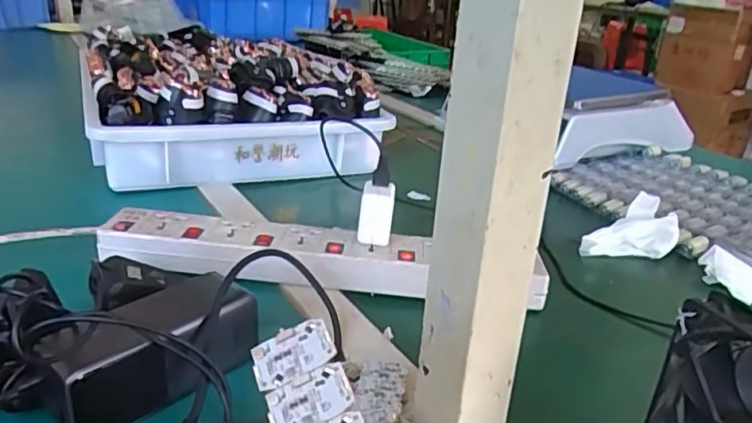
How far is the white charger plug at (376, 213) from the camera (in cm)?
52.2
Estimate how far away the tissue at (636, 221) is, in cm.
61.9
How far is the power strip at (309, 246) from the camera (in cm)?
52.2
